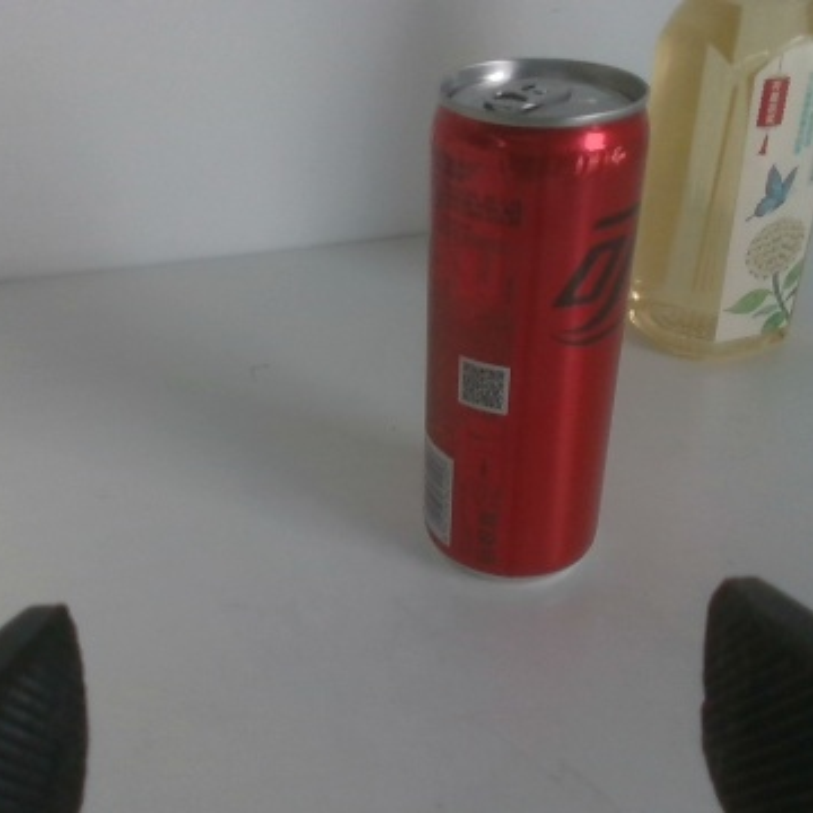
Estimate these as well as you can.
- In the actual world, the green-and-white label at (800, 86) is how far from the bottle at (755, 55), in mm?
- 23 mm
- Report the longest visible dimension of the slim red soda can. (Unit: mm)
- That's around 155 mm.
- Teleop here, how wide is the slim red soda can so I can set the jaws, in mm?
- About 55 mm across.
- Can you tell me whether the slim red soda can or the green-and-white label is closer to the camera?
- That would be the slim red soda can.
